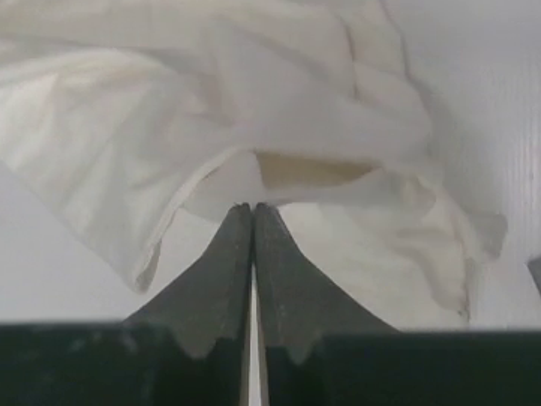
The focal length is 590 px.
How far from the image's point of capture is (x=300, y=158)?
1.082ft

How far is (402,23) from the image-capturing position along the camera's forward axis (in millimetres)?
358

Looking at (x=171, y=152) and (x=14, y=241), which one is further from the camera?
(x=14, y=241)

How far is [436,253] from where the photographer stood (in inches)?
14.06

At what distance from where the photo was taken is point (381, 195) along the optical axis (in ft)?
1.126

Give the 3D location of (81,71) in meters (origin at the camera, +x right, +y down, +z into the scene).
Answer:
(-0.112, -0.078, 0.338)

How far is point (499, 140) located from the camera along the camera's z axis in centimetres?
34.9

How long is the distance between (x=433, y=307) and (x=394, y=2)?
0.192 metres

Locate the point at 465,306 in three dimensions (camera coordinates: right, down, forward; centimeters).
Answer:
(11.9, 6.3, 36.5)

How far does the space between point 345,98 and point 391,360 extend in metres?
0.325

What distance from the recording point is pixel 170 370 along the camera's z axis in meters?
0.038

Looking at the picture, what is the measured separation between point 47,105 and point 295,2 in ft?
0.548

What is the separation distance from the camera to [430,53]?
1.165 feet

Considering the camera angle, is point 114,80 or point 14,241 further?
point 14,241

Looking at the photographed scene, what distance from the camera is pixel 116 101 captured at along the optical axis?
1.098 ft

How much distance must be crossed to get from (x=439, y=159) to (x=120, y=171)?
194mm

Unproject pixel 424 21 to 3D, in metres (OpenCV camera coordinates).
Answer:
(0.096, -0.112, 0.353)

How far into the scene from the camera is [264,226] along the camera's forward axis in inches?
4.92

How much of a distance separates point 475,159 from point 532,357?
13.54 inches
